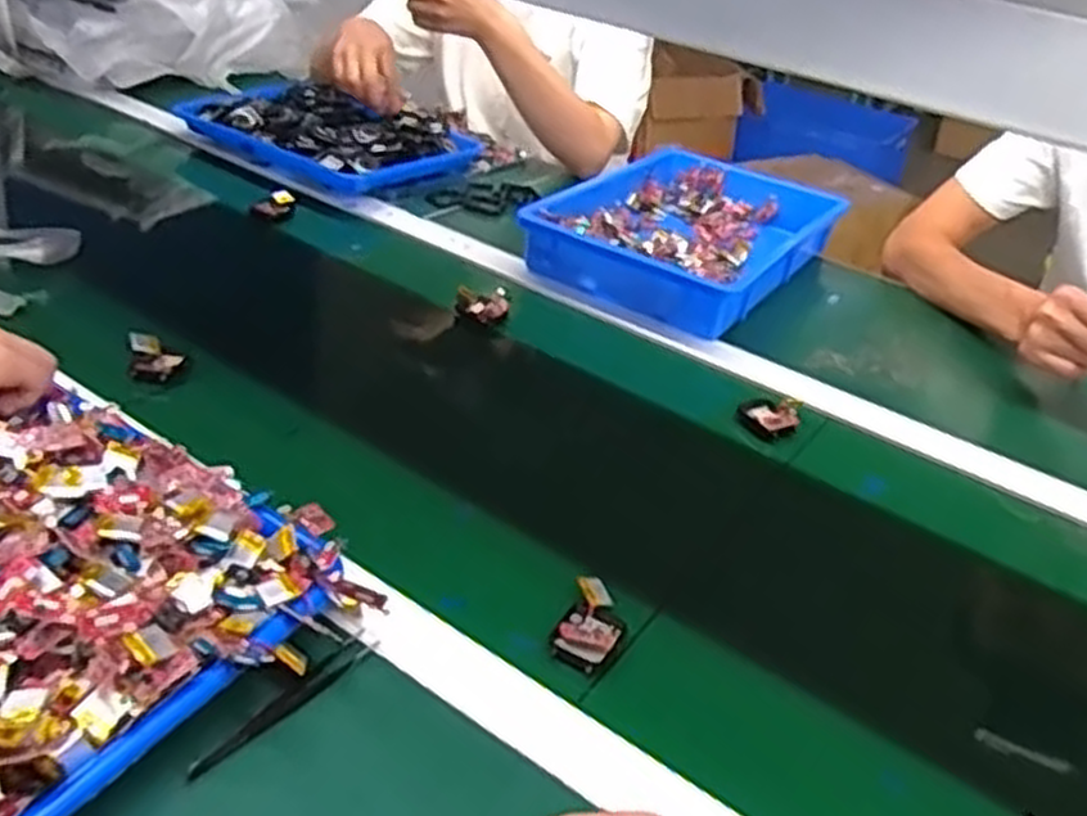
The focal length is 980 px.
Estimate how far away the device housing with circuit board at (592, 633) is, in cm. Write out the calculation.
Edges: (602, 583), (562, 663)
Real size across the view ~ 5.4 cm
Size in the image = sqrt((602 - 562)**2 + (663 - 583)**2) = 89 px
Depth = focal length * real size / size in the image = 980 * 5.4 / 89 = 59.5 cm
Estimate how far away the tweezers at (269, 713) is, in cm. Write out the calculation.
Edges: (186, 780), (360, 640)
Real size across the view ~ 11.8 cm
Size in the image = sqrt((360 - 186)**2 + (780 - 640)**2) = 223 px
Depth = focal length * real size / size in the image = 980 * 11.8 / 223 = 51.9 cm
